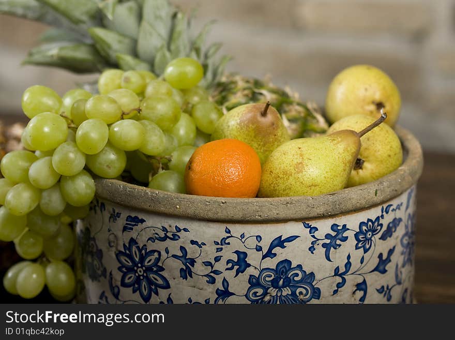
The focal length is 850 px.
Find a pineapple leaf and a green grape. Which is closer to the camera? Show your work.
Pineapple leaf: pixel (67, 56), depth ≈ 84.6 cm
Green grape: pixel (47, 131), depth ≈ 63.5 cm
Compare the depths: 63.5 < 84.6
Closer: green grape
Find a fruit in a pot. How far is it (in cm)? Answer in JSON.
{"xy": [312, 164], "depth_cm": 64.5}
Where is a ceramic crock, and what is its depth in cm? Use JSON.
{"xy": [252, 244], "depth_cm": 60.7}
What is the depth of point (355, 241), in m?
0.633
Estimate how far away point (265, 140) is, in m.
0.695
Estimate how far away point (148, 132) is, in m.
0.660
